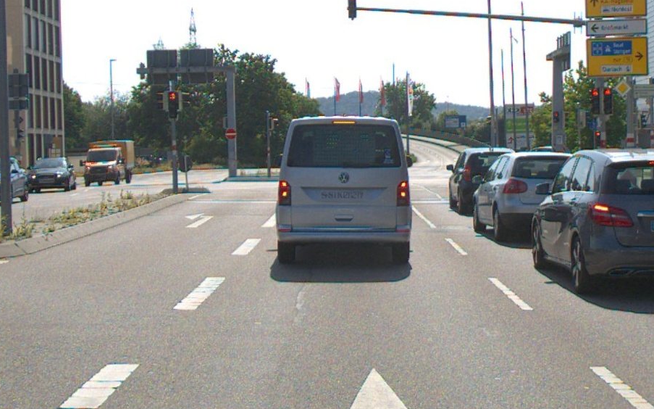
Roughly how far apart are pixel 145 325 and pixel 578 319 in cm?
400

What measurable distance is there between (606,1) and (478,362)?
30.8 metres

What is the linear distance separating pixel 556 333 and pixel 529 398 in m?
2.78

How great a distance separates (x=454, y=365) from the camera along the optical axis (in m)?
8.51

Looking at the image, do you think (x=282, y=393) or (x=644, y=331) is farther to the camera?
(x=644, y=331)

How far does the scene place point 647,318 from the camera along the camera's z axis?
10.8m

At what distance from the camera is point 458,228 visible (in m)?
23.4

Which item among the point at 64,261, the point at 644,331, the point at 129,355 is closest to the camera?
the point at 129,355

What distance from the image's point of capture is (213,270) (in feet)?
50.5

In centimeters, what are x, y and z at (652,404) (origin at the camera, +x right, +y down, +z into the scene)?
(197, 115, 709)

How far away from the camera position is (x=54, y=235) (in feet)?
63.9

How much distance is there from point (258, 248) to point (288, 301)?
21.8 ft

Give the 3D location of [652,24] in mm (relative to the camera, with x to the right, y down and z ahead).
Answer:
(10466, -5490, 36967)

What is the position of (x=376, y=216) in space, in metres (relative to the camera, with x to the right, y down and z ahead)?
(0.67, 0.15, 15.64)

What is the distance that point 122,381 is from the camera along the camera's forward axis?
7.91 meters

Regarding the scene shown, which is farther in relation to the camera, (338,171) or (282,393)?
(338,171)

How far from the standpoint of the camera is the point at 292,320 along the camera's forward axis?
35.3 ft

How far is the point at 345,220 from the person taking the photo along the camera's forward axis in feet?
51.5

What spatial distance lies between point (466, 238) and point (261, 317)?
969cm

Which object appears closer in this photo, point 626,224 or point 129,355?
point 129,355

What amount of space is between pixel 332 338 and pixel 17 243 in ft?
30.4

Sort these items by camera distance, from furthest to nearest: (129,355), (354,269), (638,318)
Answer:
(354,269) > (638,318) > (129,355)

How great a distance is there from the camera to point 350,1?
37.4 meters
